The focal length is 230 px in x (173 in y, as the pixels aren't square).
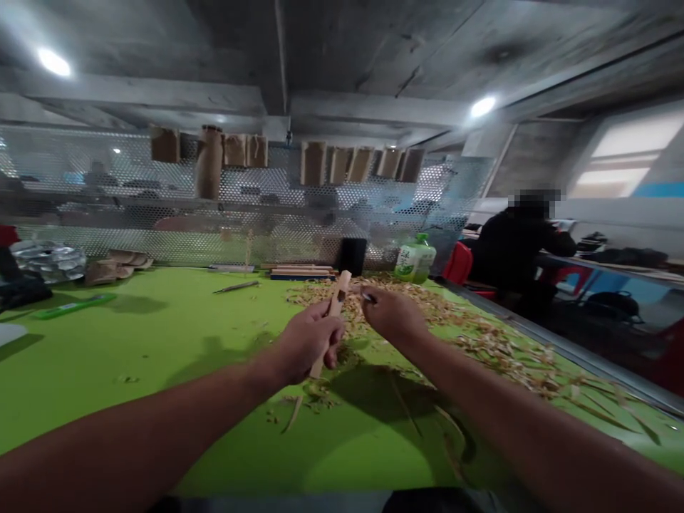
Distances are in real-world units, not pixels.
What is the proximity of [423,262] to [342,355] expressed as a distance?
1.620 ft

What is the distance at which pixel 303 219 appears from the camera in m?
1.484

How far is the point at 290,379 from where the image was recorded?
0.236 meters

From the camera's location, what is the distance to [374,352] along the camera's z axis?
40.3 centimetres

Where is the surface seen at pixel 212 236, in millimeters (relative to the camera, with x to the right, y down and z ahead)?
(-655, -135, 1045)

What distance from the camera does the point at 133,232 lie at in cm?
90.4

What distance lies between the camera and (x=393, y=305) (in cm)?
34.9

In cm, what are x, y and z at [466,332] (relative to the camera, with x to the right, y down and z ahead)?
(24.8, 20.7, 52.7)

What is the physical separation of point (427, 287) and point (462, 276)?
1.198m

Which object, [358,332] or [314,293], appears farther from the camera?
[314,293]

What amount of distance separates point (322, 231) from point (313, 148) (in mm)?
770

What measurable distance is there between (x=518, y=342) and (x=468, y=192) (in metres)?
0.582

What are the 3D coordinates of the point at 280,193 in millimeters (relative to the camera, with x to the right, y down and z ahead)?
(-892, -1225, 3206)

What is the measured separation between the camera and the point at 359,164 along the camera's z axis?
67.8cm

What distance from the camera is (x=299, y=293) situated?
597 millimetres

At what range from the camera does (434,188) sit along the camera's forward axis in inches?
31.41

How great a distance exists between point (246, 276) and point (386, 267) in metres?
0.522

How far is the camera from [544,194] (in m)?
1.919

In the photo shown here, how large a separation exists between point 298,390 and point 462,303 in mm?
540
